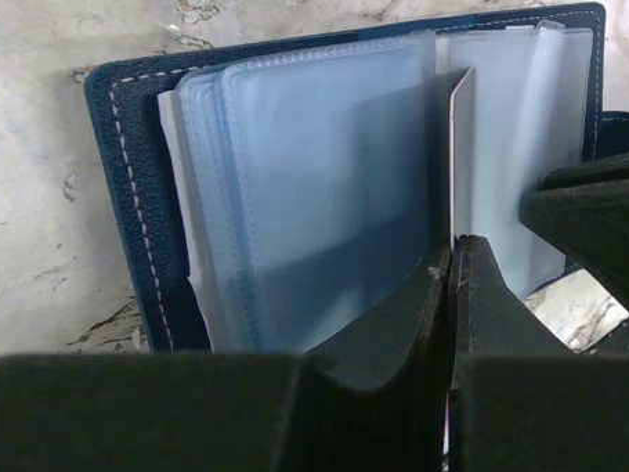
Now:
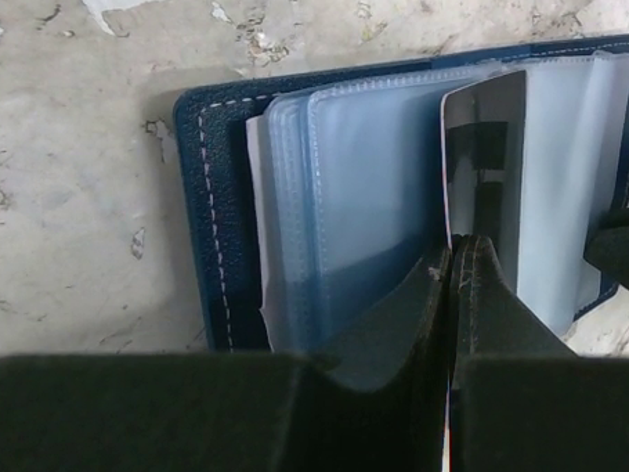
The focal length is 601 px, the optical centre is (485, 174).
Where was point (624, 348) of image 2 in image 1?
[600, 320]
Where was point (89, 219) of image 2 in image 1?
[20, 161]
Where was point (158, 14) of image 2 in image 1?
out of view
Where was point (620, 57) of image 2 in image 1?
[579, 25]
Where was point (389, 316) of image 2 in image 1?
on the gripper
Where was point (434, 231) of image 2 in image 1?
moved
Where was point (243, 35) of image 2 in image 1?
out of view
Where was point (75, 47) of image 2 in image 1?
out of view
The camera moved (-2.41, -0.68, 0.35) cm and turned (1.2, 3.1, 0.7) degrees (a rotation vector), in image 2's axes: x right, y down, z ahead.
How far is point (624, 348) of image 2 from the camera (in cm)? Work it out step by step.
Same point in image 1: (600, 320)
Lens distortion: small
Corrected for the turn = (600, 320) rotated by (-1.2, -3.1, -0.7) degrees = (569, 331)
Shift in x = 569 − 624 = -55 px
Pixels from centre = 569 − 485 = 84 px
Depth = (focal length × move right − pixels from centre × move ahead) ÷ shift = (601 × (-2.41) − 84 × 0.35) ÷ (-55) = (-1448.41 − 29.4) ÷ (-55) = -1477.81 ÷ (-55) = 26.9 cm
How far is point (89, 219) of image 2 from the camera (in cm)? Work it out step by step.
Same point in image 1: (20, 161)
Lens distortion: too large to triangulate
Depth ≈ 10.1 cm
